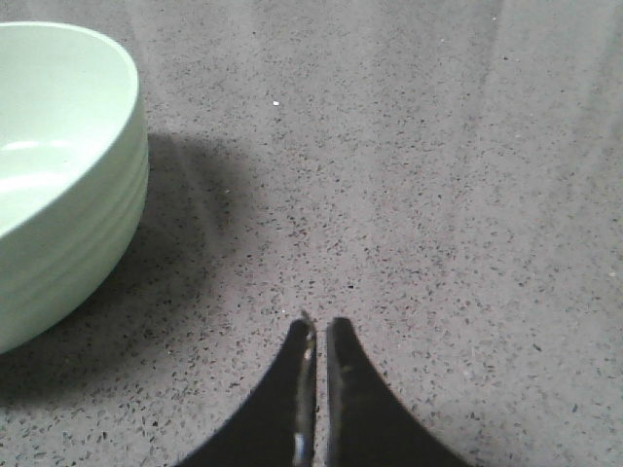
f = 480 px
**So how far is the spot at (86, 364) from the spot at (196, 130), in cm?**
The distance is about 18.5cm.

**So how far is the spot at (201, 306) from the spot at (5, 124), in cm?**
The distance is about 16.6cm.

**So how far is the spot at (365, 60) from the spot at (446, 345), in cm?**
The distance is about 27.1cm.

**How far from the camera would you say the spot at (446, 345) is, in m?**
Depth: 0.219m.

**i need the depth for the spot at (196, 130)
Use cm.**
That's 35.0cm.

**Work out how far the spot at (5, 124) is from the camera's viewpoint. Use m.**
0.283m or so.

